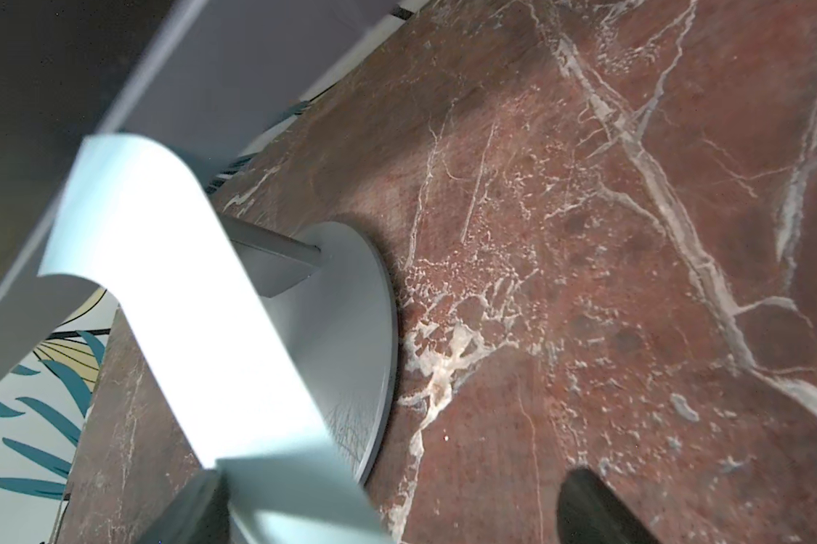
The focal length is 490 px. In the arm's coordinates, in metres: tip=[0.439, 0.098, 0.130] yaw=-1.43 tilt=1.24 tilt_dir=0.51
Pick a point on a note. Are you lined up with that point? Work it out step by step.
Note: at (204, 330)
Where the gripper would land if it went straight down: (393, 492)
Offset right in the image ≈ 0.002 m
Offset up in the image ≈ 0.018 m
Image right, in the arm's axes = (cos(yaw), sin(yaw)) = (cos(-1.43), sin(-1.43)) = (0.140, -0.990)
Image up, in the arm's axes = (-sin(yaw), cos(yaw)) = (0.990, 0.140)
Move = offset right × image right + offset up × image up = 0.002 × (0.140, -0.990) + 0.018 × (0.990, 0.140) = (0.018, 0.001) m
Target = tip + move = (0.439, 0.098) + (0.018, 0.001) = (0.457, 0.099) m
Length of the move = √(0.018² + 0.001²) = 0.018 m
Lined up (within 0.02 m)? 0.018 < 0.02, so yes
